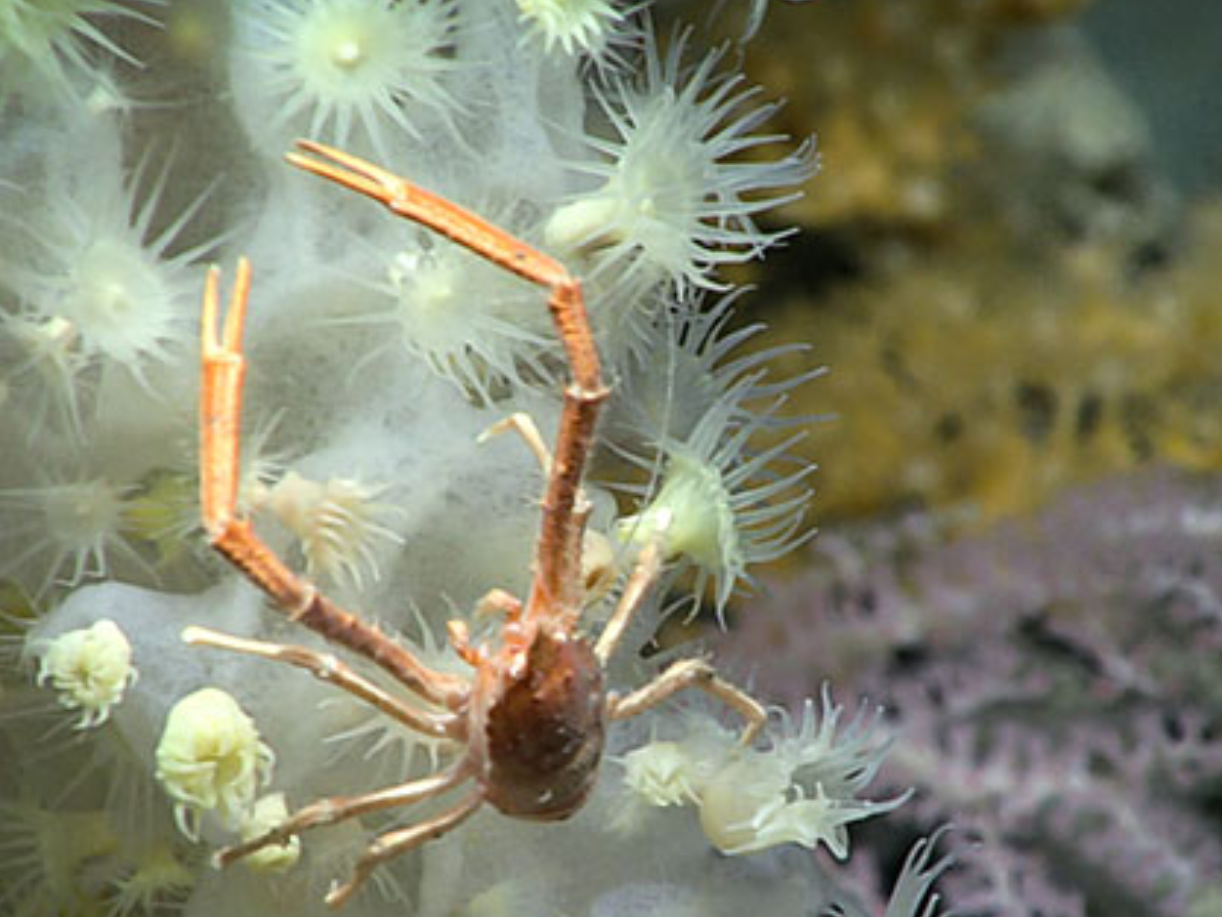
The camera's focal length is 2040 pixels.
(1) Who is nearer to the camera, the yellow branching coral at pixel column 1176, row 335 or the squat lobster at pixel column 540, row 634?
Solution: Closer: the squat lobster
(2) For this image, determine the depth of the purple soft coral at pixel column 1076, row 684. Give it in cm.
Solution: 31.1 cm.
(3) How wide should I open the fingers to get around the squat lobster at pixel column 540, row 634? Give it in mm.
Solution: Just about 47 mm.
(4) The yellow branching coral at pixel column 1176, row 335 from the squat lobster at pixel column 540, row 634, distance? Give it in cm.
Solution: Straight line: 20.4 cm.
